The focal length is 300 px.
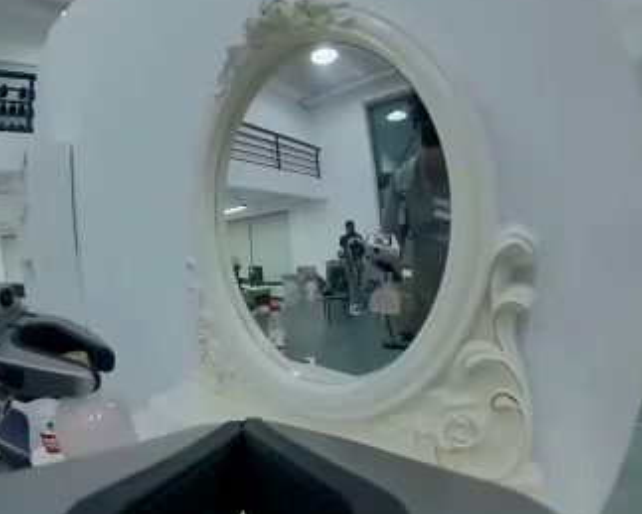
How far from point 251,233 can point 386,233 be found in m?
0.265

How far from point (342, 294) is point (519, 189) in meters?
0.282

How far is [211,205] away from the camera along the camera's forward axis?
59.1 cm

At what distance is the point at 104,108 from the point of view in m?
0.966

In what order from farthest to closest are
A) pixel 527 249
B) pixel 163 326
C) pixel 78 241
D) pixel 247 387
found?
pixel 78 241 → pixel 163 326 → pixel 247 387 → pixel 527 249

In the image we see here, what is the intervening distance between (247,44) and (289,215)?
0.313 metres

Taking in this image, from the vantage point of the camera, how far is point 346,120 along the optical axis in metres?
0.449

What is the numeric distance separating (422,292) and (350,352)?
14.9cm

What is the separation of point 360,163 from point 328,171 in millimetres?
56

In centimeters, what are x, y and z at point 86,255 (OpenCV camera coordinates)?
(-114.5, -2.9, 120.3)

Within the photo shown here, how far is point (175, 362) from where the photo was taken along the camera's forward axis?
0.734m

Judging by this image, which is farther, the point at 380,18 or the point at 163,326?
the point at 163,326

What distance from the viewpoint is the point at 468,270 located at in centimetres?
33.1

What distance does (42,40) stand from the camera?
3.016 m

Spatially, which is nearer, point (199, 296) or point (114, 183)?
point (199, 296)

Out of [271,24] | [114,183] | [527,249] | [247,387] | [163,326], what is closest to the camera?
[527,249]

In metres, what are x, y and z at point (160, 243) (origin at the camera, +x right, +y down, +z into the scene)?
(-0.430, -0.043, 0.736)

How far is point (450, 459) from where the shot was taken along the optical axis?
0.344 metres

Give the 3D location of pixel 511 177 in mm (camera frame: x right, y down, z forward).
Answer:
(217, -90, 326)

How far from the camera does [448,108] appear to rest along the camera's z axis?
329mm

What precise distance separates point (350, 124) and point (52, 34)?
3.535m

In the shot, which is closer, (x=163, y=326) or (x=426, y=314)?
(x=426, y=314)

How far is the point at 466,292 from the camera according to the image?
1.091ft
